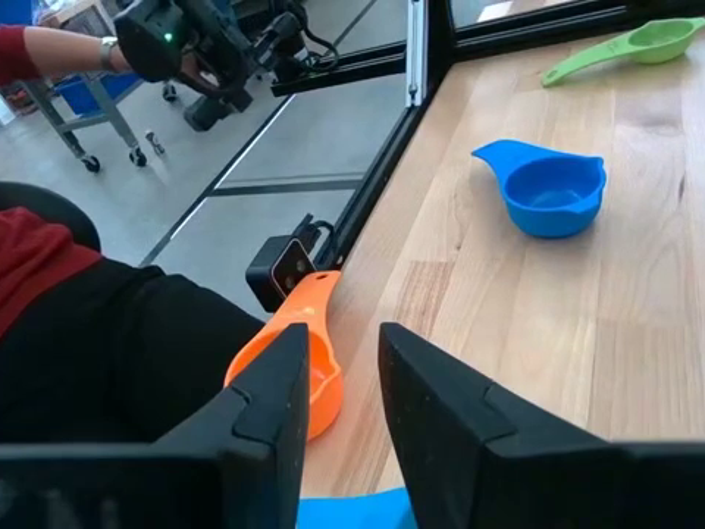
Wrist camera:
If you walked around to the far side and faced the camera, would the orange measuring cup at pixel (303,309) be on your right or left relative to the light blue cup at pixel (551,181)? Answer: right
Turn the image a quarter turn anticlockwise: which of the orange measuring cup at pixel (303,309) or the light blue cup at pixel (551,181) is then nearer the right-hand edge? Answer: the orange measuring cup
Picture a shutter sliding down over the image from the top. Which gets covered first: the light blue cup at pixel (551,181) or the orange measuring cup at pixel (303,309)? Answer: the light blue cup
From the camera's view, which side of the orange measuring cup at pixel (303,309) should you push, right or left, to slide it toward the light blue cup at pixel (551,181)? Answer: left
